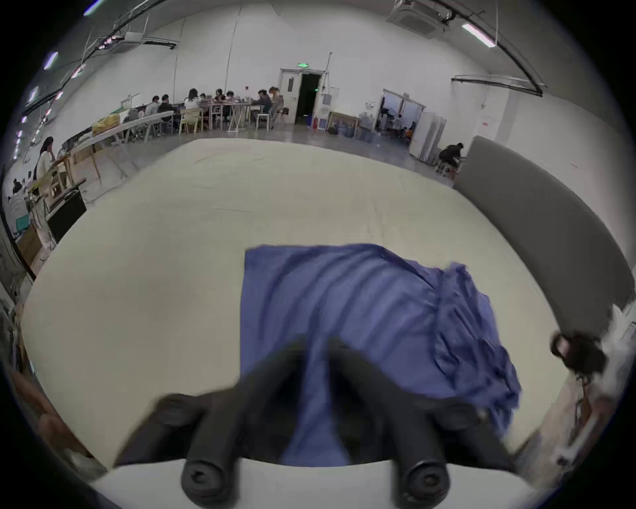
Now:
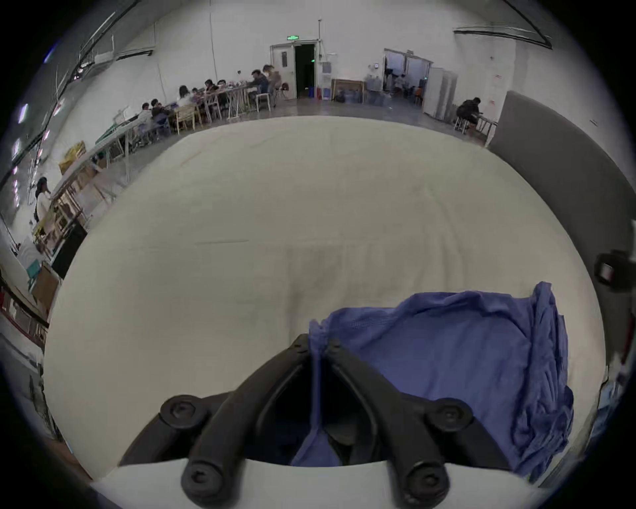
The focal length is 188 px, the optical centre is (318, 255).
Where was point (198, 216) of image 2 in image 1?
[213, 195]
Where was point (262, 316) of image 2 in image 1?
[252, 247]
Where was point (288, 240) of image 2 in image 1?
[273, 215]
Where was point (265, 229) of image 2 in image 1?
[259, 208]
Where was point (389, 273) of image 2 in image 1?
[332, 238]
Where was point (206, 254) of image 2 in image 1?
[219, 216]
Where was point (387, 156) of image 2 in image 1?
[352, 180]
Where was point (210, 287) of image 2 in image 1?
[220, 231]
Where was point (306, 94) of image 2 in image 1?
[304, 122]
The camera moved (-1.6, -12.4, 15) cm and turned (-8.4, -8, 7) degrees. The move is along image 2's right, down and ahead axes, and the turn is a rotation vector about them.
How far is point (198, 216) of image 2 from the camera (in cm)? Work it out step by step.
In image 1: (213, 195)
Lens distortion: too large to triangulate
Depth ≈ 31.3 cm
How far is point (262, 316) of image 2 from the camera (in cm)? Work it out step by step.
In image 1: (252, 247)
Lens distortion: small
Corrected for the turn = (252, 247) rotated by (8.4, 8, -7) degrees = (277, 226)
Shift in y = 226 - 316 = -90 px
Pixels from centre = 226 - 255 = -29 px
Depth = (focal length × move down - pixels from centre × move ahead) / shift = (188 × (-12.4) - (-29) × 15) / (-90) = (-2331.2 - (-435)) / (-90) = -1896.2 / (-90) = 21.1 cm
